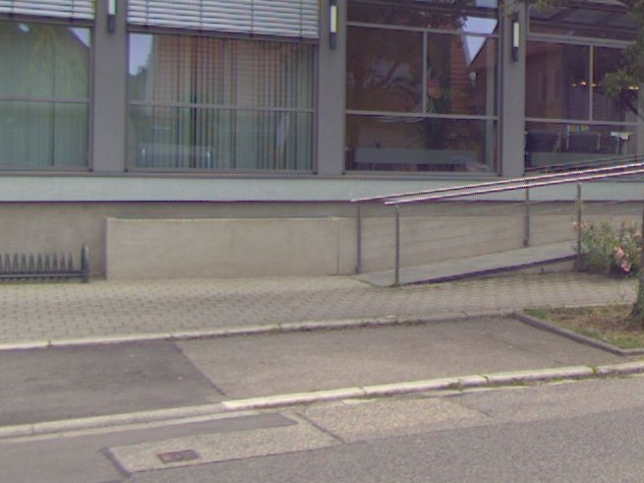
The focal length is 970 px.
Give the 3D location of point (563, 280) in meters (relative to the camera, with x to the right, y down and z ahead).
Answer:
(3.02, 0.49, 11.89)

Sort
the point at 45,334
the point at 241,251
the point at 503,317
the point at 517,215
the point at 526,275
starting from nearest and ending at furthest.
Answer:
the point at 45,334 < the point at 503,317 < the point at 526,275 < the point at 241,251 < the point at 517,215

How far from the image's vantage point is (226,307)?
1011 cm

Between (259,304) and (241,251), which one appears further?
(241,251)

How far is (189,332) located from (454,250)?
5.59 meters

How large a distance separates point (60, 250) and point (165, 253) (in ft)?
4.27

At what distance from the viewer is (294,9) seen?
13703 mm

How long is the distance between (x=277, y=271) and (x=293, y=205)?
1.29m

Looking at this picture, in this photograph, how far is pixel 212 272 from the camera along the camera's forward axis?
1284 cm

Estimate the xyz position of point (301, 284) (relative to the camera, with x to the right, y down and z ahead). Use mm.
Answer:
(-195, 471, 11530)

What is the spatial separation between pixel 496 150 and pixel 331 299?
17.3 ft

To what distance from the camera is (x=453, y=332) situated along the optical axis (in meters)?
9.09

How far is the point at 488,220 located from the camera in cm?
1425

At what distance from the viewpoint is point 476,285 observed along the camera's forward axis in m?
11.4

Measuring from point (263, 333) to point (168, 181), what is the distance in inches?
190

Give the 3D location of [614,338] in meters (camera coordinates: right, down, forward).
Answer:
(2.64, 0.87, 8.51)

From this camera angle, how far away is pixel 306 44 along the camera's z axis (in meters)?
13.9

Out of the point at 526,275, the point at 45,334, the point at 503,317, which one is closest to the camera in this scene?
the point at 45,334

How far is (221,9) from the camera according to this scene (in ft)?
44.1

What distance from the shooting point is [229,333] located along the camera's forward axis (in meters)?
9.15

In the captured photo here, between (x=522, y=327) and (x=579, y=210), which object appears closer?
(x=522, y=327)

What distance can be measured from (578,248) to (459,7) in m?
6.33

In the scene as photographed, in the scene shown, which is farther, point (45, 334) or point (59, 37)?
point (59, 37)
